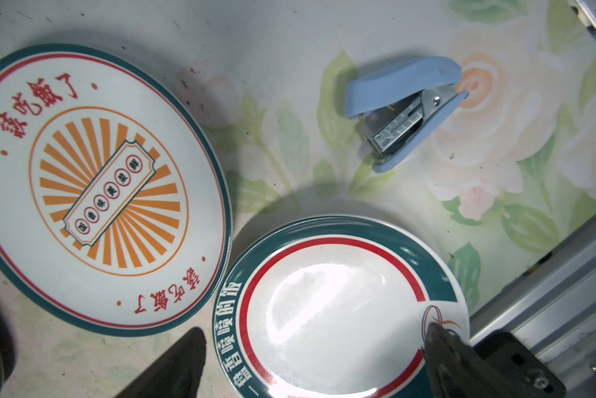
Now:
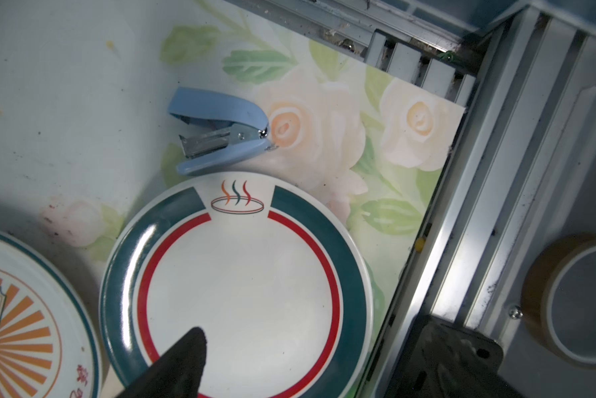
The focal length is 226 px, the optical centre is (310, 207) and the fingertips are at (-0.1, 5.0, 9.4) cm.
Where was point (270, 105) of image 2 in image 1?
[470, 53]
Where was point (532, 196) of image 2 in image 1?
out of view
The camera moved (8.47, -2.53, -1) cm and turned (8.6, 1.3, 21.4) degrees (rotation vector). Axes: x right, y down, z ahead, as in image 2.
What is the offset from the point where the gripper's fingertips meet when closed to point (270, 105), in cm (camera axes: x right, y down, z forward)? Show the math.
Same point in image 1: (470, 53)
Lens distortion: small
Corrected for the turn = (470, 53) rotated by (-8.6, -1.3, -21.4) degrees = (394, 59)
Disparity in x = 394 − 270 = 124 px
Pixels from centre = 394 − 310 = 84 px
Depth = (focal length × move right − pixels from centre × move ahead) / disparity = (226 × 8.47 − 84 × (-1)) / 124 = (1914.22 − (-84)) / 124 = 1998.22 / 124 = 16.1 cm
Right of the camera ≈ -2.9 cm
Down from the camera ≈ -6.8 cm
Offset = (right, down, depth) − fingertips = (-2.9, -6.8, 16.1) − (-0.1, 5.0, 9.4) = (-2.8, -11.8, 6.7) cm
Is that point where the fingertips would close? no
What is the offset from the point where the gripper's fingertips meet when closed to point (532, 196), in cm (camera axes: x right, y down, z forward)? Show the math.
Same point in image 1: out of view, so can't triangulate
Depth ≈ 16.6 cm
Right of the camera = (x − centre x) × depth / focal length = (532 − 310) × 16.6 / 226 = 16.3 cm
Down from the camera = (y − centre y) × depth / focal length = (196 − 207) × 16.6 / 226 = -0.8 cm
Offset = (right, down, depth) − fingertips = (16.3, -0.8, 16.6) − (-0.1, 5.0, 9.4) = (16.4, -5.8, 7.2) cm
Is that point where the fingertips would close? no
